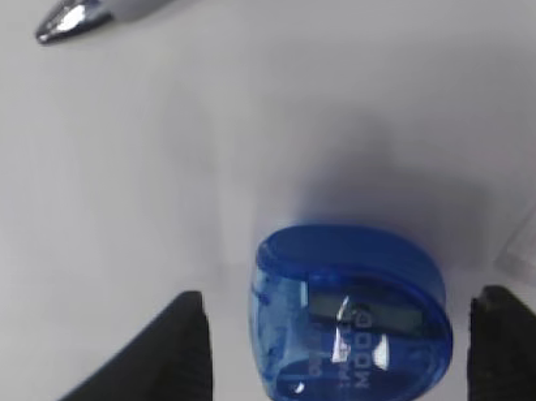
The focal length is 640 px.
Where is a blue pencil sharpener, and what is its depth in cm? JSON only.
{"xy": [350, 327], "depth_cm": 12.2}
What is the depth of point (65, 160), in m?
0.13
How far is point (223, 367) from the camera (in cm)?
15.1
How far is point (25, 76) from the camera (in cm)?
12.5
